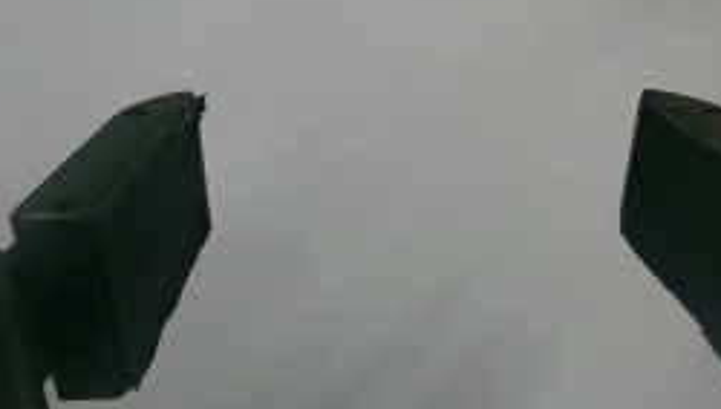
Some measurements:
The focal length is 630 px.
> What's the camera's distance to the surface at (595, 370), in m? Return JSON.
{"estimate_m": 0.184}
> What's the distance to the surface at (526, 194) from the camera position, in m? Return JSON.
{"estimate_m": 0.214}
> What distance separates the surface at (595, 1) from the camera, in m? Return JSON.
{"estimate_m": 0.269}
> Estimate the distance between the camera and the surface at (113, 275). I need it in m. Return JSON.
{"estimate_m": 0.077}
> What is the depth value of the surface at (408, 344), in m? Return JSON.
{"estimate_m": 0.184}
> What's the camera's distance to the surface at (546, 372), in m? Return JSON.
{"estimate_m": 0.183}
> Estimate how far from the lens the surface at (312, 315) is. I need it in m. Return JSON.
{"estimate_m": 0.186}
